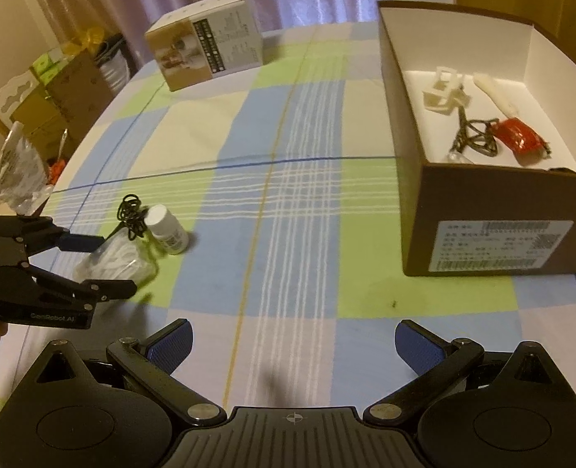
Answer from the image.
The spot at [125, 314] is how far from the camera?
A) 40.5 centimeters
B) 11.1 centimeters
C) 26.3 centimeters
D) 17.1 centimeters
C) 26.3 centimeters
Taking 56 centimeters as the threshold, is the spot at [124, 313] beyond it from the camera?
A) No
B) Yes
A) No
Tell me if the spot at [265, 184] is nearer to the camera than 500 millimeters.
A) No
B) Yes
B) Yes
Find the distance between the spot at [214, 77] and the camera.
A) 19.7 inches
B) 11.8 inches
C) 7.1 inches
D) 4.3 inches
A) 19.7 inches
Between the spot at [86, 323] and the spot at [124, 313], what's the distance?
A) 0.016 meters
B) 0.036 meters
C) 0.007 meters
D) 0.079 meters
D) 0.079 meters
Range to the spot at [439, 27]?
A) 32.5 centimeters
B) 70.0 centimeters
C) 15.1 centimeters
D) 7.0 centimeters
A) 32.5 centimeters
